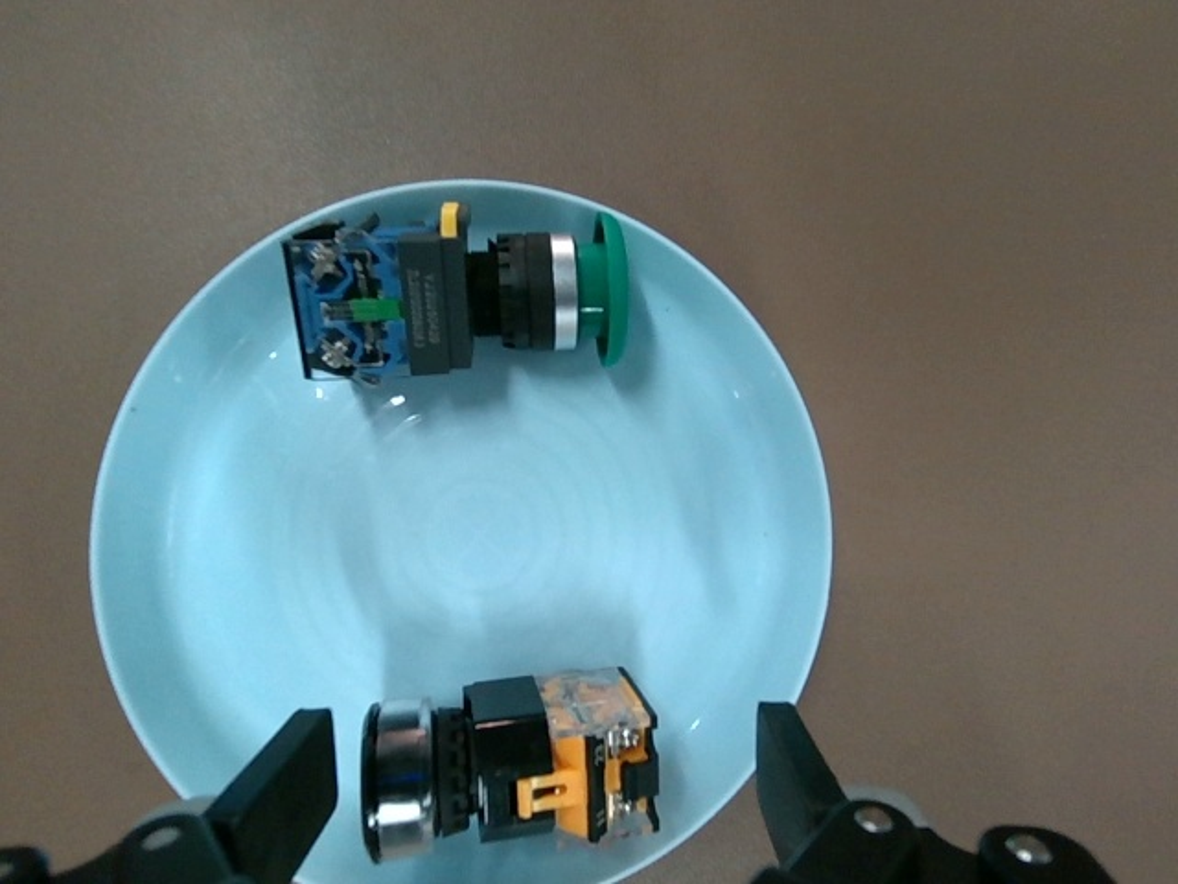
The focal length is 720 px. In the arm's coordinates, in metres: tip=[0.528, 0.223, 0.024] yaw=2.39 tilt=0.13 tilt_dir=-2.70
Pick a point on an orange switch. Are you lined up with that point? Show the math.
Orange switch: pixel (507, 759)
Spot straight below the gripper: (550, 711)
Error right in the image: about -0.010 m
Error up in the image: about -0.008 m
Image right, in the arm's axes = (cos(yaw), sin(yaw)) = (cos(2.39), sin(2.39)) = (-0.731, 0.683)
Image up, in the arm's axes = (-sin(yaw), cos(yaw)) = (-0.683, -0.731)
Move = error right * image right + error up * image up = -0.010 * (-0.731, 0.683) + (-0.008) * (-0.683, -0.731) = (0.013, -0.001) m
Goal = tip + move = (0.528, 0.223) + (0.013, -0.001) = (0.541, 0.222) m
Distance to move = sqrt(0.013^2 + (-0.001)^2) = 0.013 m
Lined up (within 0.02 m)? 0.013 < 0.02, so yes
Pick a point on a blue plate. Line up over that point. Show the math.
Blue plate: pixel (223, 369)
Spot straight below the gripper: (550, 711)
Error right in the image: about -0.086 m
Error up in the image: about 0.086 m
Image right, in the arm's axes = (cos(yaw), sin(yaw)) = (cos(2.39), sin(2.39)) = (-0.731, 0.683)
Image up, in the arm's axes = (-sin(yaw), cos(yaw)) = (-0.683, -0.731)
Move = error right * image right + error up * image up = -0.086 * (-0.731, 0.683) + 0.086 * (-0.683, -0.731) = (0.004, -0.122) m
Goal = tip + move = (0.528, 0.223) + (0.004, -0.122) = (0.532, 0.101) m
Distance to move = sqrt(0.004^2 + (-0.122)^2) = 0.122 m
Lined up before moving (within 0.02 m)? 0.122 >= 0.02, so no
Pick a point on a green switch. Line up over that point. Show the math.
Green switch: pixel (451, 297)
Spot straight below the gripper: (550, 711)
Error right in the image: about -0.021 m
Error up in the image: about 0.098 m
Image right, in the arm's axes = (cos(yaw), sin(yaw)) = (cos(2.39), sin(2.39)) = (-0.731, 0.683)
Image up, in the arm's axes = (-sin(yaw), cos(yaw)) = (-0.683, -0.731)
Move = error right * image right + error up * image up = -0.021 * (-0.731, 0.683) + 0.098 * (-0.683, -0.731) = (-0.052, -0.086) m
Goal = tip + move = (0.528, 0.223) + (-0.052, -0.086) = (0.476, 0.137) m
Distance to move = sqrt((-0.052)^2 + (-0.086)^2) = 0.100 m
Lined up before moving (within 0.02 m)? 0.100 >= 0.02, so no
